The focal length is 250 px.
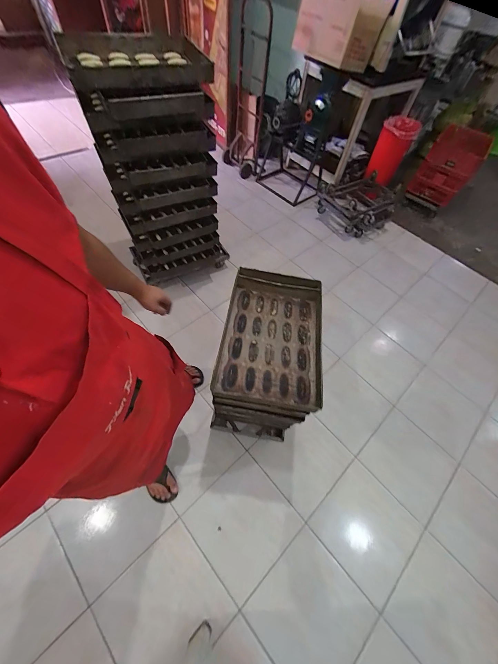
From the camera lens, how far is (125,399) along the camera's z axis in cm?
37.8

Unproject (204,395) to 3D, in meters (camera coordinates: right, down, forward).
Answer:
(-0.242, 0.347, 1.379)

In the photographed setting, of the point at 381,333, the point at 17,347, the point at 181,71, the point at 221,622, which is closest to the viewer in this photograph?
the point at 17,347

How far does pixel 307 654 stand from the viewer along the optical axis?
90.9cm

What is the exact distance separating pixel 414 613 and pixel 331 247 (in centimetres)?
202.8

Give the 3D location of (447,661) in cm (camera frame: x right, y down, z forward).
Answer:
(72.0, 119.3, 91.5)

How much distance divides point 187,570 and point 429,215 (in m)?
2.895

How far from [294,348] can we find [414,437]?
944 millimetres

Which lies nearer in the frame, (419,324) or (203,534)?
(203,534)

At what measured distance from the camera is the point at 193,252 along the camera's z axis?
5.104 feet

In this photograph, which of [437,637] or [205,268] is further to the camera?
[205,268]

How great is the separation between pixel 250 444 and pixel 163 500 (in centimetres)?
44.7

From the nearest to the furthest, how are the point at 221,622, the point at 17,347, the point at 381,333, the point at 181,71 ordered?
the point at 17,347 → the point at 221,622 → the point at 181,71 → the point at 381,333

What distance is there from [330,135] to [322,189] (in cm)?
64.8

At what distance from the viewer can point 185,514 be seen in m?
1.091

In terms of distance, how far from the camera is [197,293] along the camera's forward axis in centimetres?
176.1

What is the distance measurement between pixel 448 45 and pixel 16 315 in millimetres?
2689

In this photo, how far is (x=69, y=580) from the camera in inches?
38.33

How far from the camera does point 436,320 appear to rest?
5.636 ft

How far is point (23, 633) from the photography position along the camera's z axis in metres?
0.892

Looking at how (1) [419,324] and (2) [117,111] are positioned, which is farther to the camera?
(1) [419,324]

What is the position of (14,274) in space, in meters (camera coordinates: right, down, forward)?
(-0.189, -0.046, 0.203)

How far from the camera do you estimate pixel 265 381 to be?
883 millimetres
